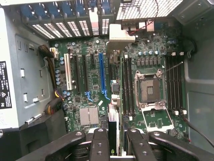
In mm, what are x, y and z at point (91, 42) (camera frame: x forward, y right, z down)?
(320, -38, -97)

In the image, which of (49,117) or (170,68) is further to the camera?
(170,68)

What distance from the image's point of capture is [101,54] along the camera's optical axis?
316mm

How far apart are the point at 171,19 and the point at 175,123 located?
0.254 m

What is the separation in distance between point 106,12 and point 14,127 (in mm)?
219

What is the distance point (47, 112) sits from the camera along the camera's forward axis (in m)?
0.255

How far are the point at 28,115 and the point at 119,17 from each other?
250 millimetres

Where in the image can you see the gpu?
[113,134]

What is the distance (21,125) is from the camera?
18.6 cm

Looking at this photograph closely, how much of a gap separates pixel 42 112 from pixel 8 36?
14.3 cm

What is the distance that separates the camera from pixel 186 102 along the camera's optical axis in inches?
12.98

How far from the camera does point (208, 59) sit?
0.849ft

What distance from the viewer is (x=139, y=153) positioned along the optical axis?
0.246ft

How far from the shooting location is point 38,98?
0.807 ft

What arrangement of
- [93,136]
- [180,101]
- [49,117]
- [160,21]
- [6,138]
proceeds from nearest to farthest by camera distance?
[93,136] → [6,138] → [49,117] → [160,21] → [180,101]

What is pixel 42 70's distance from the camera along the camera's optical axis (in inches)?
10.66

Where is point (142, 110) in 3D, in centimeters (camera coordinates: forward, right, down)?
(31.6, 8.6, 6.9)

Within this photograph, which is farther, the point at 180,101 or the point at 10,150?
the point at 180,101
